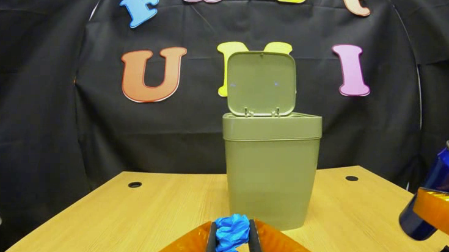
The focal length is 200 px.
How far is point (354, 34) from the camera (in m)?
0.671
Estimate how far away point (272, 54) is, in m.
0.432
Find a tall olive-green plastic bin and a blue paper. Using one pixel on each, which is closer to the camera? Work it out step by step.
Tall olive-green plastic bin: pixel (272, 134), depth: about 32.4 cm
Blue paper: pixel (231, 224), depth: about 13.4 cm
Compare the depths: 13.4 < 32.4
Answer: blue paper
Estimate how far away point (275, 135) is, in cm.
32.4
